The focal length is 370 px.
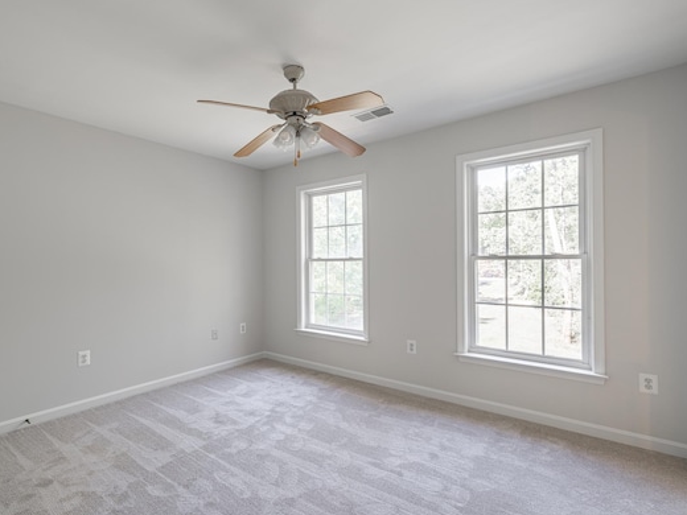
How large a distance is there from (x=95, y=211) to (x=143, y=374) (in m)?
1.62

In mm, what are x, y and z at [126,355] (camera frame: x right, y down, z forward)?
(-2093, 949, 3371)

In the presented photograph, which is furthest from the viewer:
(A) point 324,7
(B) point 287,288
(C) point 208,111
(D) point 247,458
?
(B) point 287,288

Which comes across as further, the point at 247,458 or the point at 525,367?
the point at 525,367

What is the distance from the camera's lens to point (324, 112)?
2.19 meters

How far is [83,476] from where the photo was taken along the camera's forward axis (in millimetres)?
2078

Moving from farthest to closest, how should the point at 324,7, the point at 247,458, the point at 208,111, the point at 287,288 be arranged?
the point at 287,288, the point at 208,111, the point at 247,458, the point at 324,7

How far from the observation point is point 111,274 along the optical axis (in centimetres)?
328

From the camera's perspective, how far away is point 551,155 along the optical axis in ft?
10.1

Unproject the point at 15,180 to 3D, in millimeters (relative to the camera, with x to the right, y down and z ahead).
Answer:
(-2561, -599, 2699)

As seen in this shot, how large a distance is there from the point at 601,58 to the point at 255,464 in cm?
333

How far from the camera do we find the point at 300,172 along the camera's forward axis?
4478mm

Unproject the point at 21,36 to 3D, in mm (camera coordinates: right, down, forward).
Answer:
(-1765, -1209, 1919)

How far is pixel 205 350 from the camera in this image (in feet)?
13.4

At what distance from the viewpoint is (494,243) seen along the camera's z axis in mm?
3341

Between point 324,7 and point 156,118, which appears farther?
point 156,118

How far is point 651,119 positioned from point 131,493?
13.1 ft

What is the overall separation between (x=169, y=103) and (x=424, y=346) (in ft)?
9.98

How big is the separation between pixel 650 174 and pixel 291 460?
9.97ft

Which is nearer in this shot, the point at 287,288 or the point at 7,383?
the point at 7,383

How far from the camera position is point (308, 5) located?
6.04 feet

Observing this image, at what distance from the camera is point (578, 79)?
2.72 m

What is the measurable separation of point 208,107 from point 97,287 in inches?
74.3
